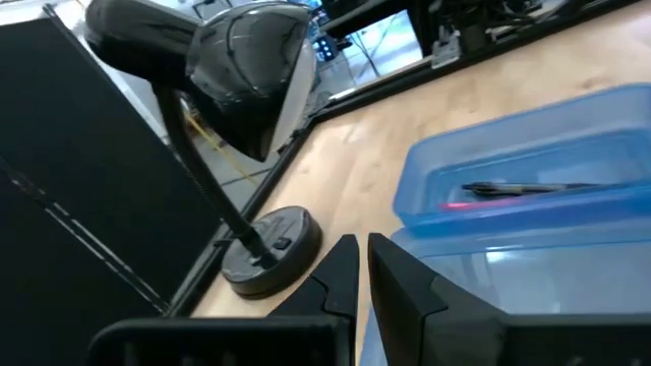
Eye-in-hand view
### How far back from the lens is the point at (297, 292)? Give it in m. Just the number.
0.067

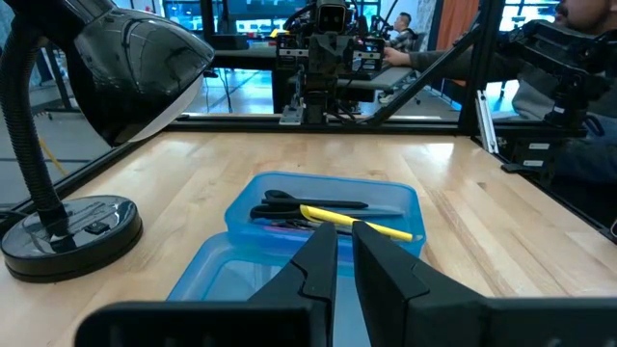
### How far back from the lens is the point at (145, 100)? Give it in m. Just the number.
0.257

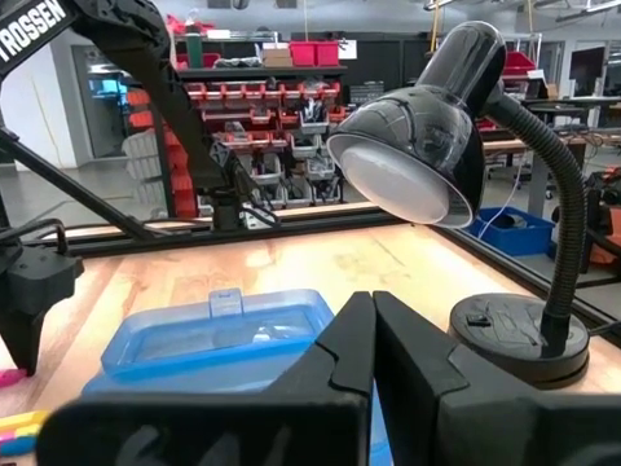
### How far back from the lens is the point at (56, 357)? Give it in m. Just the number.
0.443

